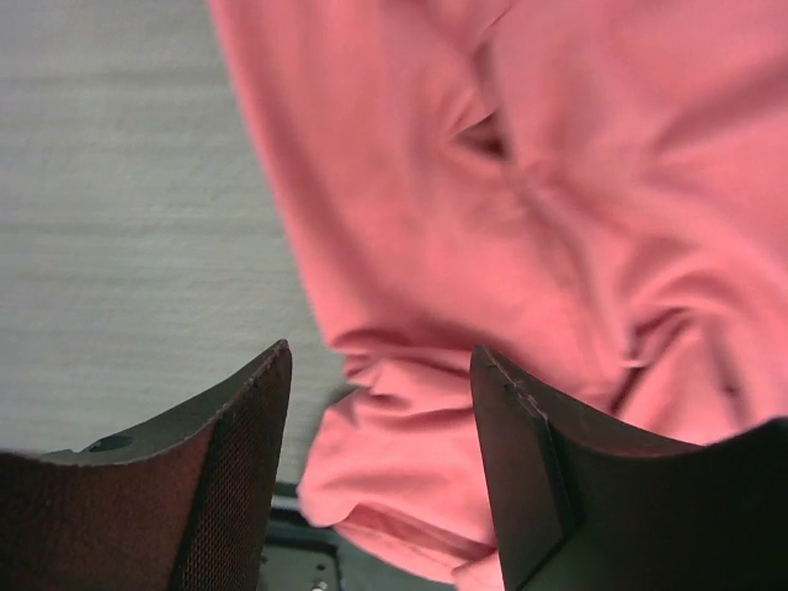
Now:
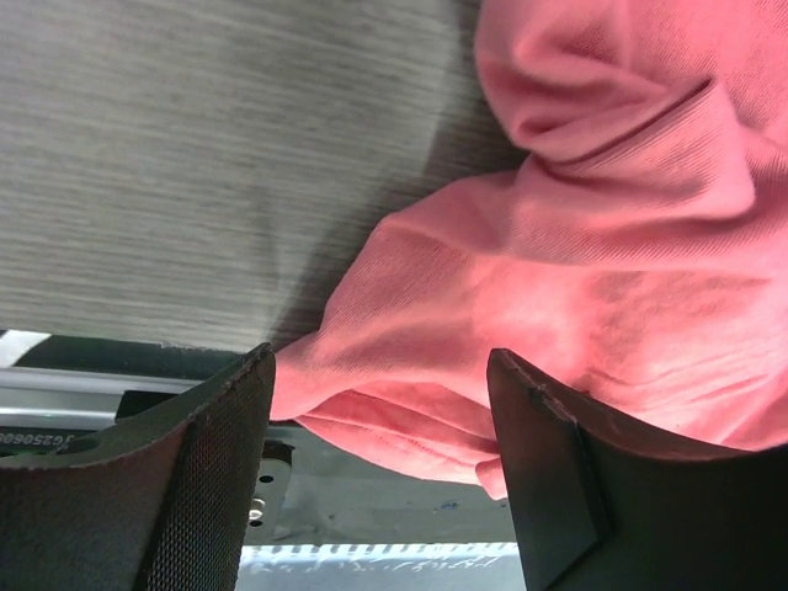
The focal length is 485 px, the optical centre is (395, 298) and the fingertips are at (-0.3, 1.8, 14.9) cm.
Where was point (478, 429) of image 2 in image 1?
[452, 540]
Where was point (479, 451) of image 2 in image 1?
[458, 558]
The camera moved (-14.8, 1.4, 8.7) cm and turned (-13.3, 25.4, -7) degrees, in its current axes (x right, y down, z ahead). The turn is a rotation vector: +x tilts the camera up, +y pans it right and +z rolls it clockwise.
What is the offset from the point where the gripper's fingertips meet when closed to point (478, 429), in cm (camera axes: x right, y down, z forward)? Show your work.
Match in image 1: (452, 540)
Lens distortion: small
Without the rotation = (452, 540) rotated by (13.3, -25.4, 7) degrees = (212, 412)
Disparity in x = 212 − 478 = -266 px
Pixels from centre = 212 − 395 = -183 px
Depth = (focal length × move right − pixels from centre × move ahead) / disparity = (485 × (-14.8) − (-183) × 8.7) / (-266) = (-7178 − (-1592.1)) / (-266) = -5585.9 / (-266) = 21.0 cm
Right of the camera = (x − centre x) × depth / focal length = (478 − 395) × 21.0 / 485 = 3.6 cm
Down from the camera = (y − centre y) × depth / focal length = (429 − 298) × 21.0 / 485 = 5.7 cm
From the fingertips = (right, down, depth) − fingertips = (3.6, 5.7, 21.0) − (-0.3, 1.8, 14.9) = (3.9, 3.9, 6.1) cm
Between the fingers? no
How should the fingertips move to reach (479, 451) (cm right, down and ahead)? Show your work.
Match in image 1: (458, 558)
Lens distortion: small
Without the rotation = (458, 558) rotated by (13.3, -25.4, 7) degrees = (216, 428)
Disparity in x = 216 − 479 = -263 px
Pixels from centre = 216 − 395 = -179 px
Depth = (focal length × move right − pixels from centre × move ahead) / disparity = (485 × (-14.8) − (-179) × 8.7) / (-263) = (-7178 − (-1557.3)) / (-263) = -5620.7 / (-263) = 21.4 cm
Right of the camera = (x − centre x) × depth / focal length = (479 − 395) × 21.4 / 485 = 3.7 cm
Down from the camera = (y − centre y) × depth / focal length = (451 − 298) × 21.4 / 485 = 6.8 cm
From the fingertips = (right, down, depth) − fingertips = (3.7, 6.8, 21.4) − (-0.3, 1.8, 14.9) = (4.0, 5.0, 6.5) cm
Between the fingers? no
